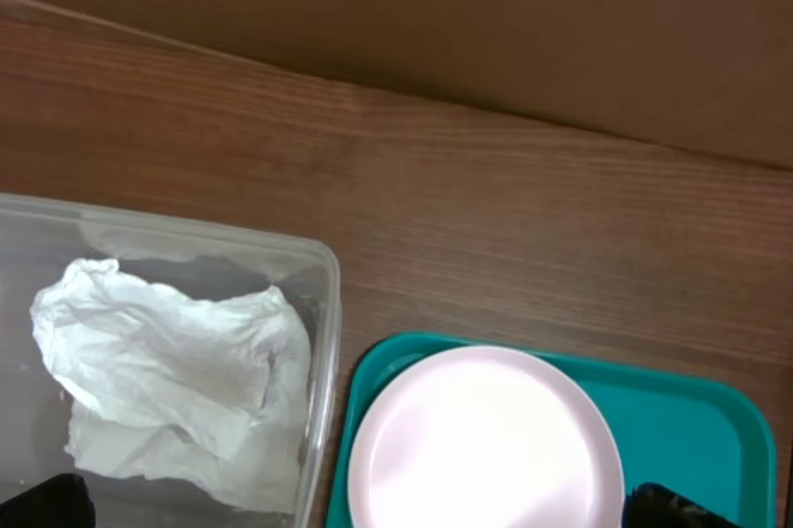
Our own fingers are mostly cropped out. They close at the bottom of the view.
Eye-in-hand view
(1) Along the approach axis only, how far from the fingertips to the pink plate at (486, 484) in m? Just the number.
Solution: 0.227
(2) Am I to the right of the pink plate, meaning I should slide left? (yes/no)
Solution: no
